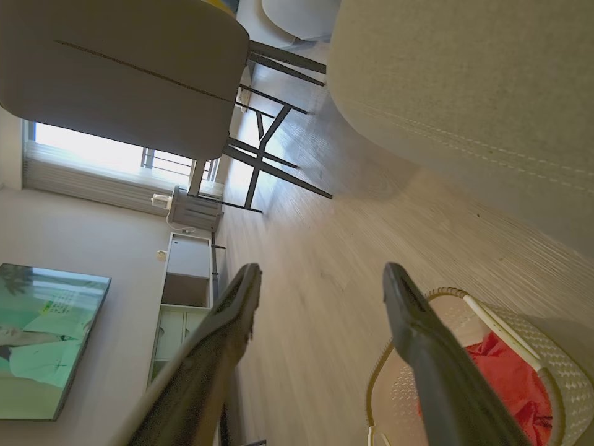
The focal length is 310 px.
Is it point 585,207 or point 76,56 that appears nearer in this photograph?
point 585,207

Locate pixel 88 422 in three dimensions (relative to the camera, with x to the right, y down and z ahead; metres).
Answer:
(-1.193, 1.143, 1.796)

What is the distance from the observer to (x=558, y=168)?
0.163 metres

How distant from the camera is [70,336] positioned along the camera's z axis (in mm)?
2163

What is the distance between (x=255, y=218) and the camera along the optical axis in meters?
2.307

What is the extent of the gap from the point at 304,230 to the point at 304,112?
698 mm

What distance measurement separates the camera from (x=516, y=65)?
0.163 m

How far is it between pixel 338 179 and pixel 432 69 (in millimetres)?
916

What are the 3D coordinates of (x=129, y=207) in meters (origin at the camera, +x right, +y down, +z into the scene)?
(-2.160, -0.195, 4.101)

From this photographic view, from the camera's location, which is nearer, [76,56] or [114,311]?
[76,56]

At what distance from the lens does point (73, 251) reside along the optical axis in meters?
3.096

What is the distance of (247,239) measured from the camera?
2.420m

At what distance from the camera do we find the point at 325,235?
1153mm

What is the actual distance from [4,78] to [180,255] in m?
2.152

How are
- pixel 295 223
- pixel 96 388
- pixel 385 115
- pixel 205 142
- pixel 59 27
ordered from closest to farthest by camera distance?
pixel 385 115, pixel 59 27, pixel 205 142, pixel 295 223, pixel 96 388

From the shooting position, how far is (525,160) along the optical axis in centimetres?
18.0

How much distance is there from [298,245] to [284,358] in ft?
1.590

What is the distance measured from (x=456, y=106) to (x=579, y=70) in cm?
8.2

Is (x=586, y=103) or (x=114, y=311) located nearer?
(x=586, y=103)

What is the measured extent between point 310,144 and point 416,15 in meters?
1.284

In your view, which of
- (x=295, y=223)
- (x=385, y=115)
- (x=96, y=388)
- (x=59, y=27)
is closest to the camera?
(x=385, y=115)

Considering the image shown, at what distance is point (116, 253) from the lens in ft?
10.719

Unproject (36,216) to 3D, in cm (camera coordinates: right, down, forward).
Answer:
(-277.8, -7.0, 339.1)
